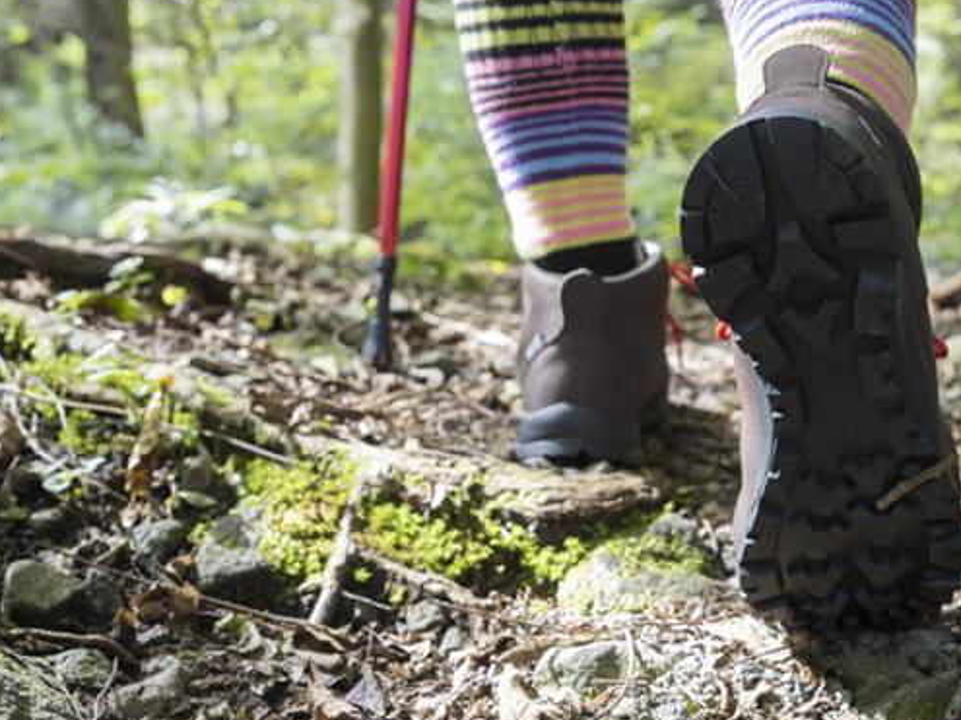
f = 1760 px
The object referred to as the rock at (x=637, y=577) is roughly 4 inches long.
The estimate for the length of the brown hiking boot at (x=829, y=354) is 11 inches.
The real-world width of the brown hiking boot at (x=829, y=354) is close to 4 inches.
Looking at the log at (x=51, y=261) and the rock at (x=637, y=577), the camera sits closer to the rock.
